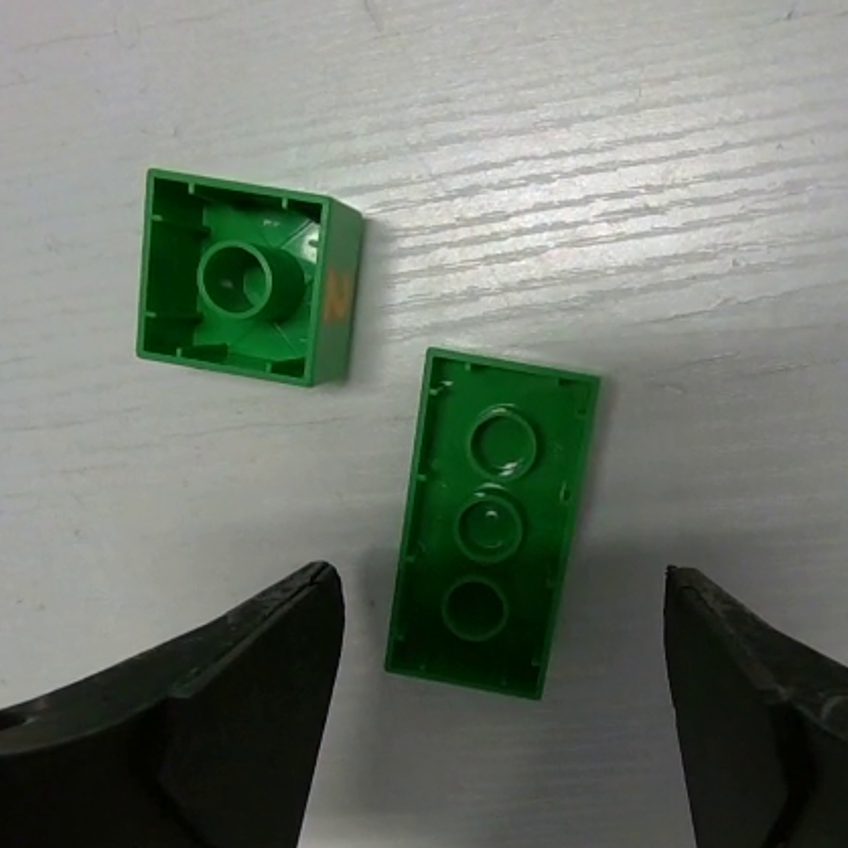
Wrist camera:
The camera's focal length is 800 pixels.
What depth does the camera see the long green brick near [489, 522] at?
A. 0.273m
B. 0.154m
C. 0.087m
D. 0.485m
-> B
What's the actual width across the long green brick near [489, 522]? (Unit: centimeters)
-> 3.2cm.
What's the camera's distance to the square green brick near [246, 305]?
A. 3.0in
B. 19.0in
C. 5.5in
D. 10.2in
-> C
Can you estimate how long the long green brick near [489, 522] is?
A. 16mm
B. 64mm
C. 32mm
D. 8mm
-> B
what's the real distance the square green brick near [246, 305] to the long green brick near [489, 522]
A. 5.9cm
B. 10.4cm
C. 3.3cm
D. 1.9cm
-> A
